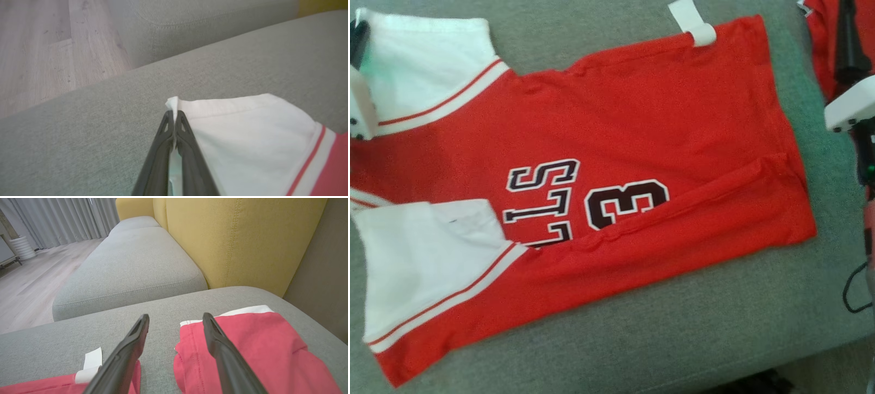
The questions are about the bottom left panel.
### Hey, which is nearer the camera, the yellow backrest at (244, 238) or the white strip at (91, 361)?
white strip

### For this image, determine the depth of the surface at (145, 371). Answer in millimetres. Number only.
174

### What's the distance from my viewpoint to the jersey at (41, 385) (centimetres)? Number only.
15.7

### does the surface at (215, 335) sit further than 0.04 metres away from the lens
Yep

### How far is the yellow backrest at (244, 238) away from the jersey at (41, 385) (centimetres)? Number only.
49.7

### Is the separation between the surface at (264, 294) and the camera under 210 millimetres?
Nope

